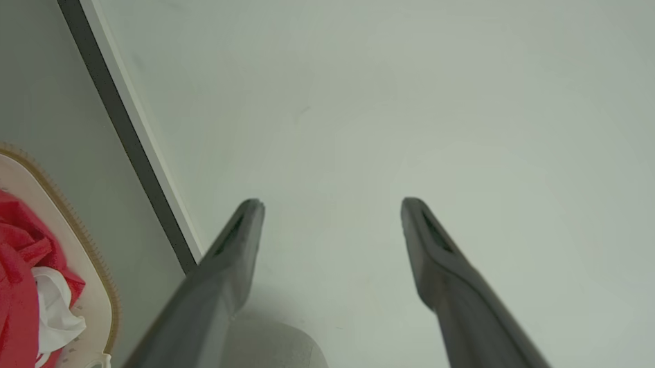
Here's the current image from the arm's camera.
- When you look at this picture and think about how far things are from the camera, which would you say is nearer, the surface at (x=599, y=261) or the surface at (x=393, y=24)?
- The surface at (x=393, y=24) is closest.
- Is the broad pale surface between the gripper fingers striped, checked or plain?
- Plain
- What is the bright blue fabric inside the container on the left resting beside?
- The fabric is red; it rests beside white material.
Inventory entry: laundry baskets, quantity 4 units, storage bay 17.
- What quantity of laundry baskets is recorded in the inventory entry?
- 4 units
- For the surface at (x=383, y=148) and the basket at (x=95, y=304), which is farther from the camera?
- The surface at (x=383, y=148) sits farther back.
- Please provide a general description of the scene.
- Two grey gripper fingers extend from the bottom of the view over a large, pale, mostly empty surface with a dark strip along its left edge. At the far left, a light-coloured container with a tan rim holds red and white material. A rounded grey shape is partly visible at the bottom, near the left finger.
